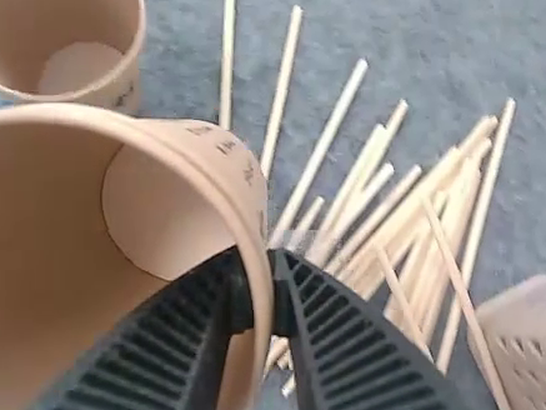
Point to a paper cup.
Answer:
(18, 244)

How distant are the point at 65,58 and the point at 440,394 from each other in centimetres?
28.3

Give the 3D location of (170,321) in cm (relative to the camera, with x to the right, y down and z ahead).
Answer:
(-1.9, 2.1, 10.6)

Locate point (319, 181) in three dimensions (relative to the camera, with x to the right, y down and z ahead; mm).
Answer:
(27, -13, 325)

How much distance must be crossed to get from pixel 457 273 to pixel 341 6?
177mm

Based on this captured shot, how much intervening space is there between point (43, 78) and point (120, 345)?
249 millimetres

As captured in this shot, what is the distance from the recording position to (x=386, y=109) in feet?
1.110

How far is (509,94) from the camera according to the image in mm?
351

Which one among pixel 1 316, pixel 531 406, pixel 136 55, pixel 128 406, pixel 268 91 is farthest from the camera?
pixel 268 91

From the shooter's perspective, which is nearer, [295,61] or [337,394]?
[337,394]

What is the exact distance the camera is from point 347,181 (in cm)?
32.3

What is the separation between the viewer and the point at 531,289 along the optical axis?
32.1 cm

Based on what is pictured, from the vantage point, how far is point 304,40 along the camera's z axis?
1.112ft

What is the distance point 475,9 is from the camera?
35.8cm

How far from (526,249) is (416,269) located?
0.074 metres

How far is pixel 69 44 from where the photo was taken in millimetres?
308

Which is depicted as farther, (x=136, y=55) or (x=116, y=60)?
(x=116, y=60)

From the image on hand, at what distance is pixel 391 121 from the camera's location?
0.334 metres
